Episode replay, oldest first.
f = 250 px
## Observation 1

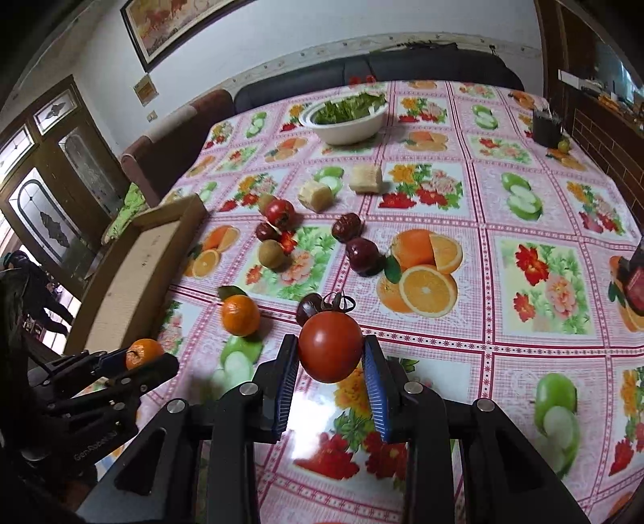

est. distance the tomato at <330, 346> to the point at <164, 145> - 158.1 cm.
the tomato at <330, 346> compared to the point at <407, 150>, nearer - The tomato at <330, 346>.
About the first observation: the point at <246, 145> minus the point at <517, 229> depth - 28.6 cm.
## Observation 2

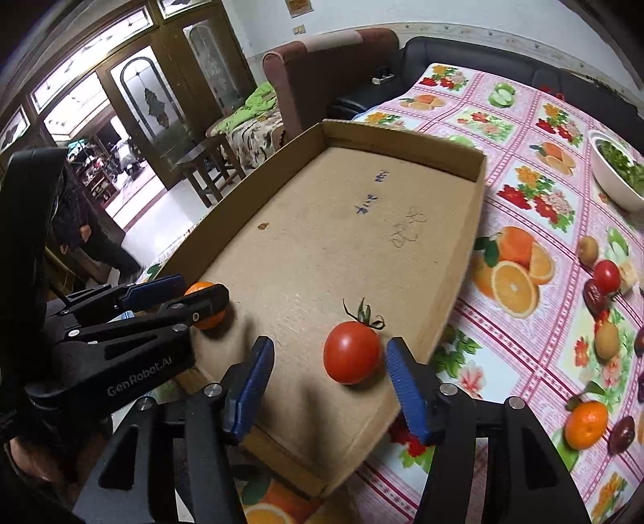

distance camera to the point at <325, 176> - 25.5 cm.
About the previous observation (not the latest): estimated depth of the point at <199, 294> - 24.5 cm.
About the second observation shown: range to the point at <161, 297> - 15.4 cm.
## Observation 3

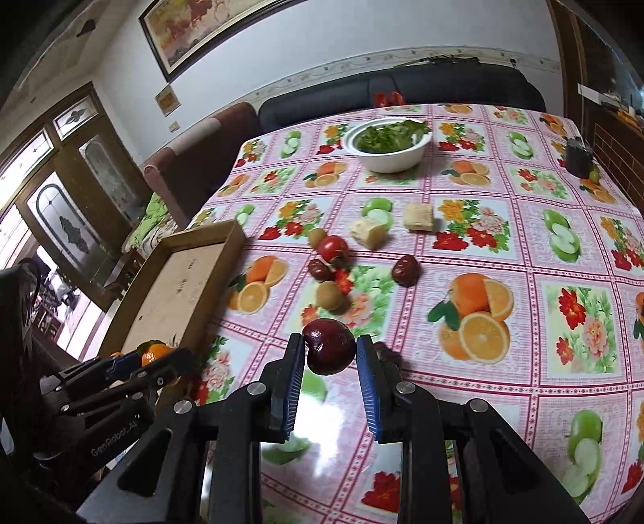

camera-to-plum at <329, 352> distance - 11.7 cm.
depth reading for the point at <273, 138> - 53.7 cm.
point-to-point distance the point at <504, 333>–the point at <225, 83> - 227.2 cm.
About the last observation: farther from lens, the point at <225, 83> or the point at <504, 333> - The point at <225, 83>.
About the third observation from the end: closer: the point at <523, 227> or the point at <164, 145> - The point at <523, 227>.
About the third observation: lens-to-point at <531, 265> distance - 18.9 cm.
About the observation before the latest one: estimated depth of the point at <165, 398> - 15.2 cm.
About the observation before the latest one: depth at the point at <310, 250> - 20.0 cm.
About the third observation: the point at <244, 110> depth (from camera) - 148.4 cm.
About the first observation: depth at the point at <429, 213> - 22.8 cm.
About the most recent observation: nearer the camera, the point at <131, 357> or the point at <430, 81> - The point at <131, 357>.
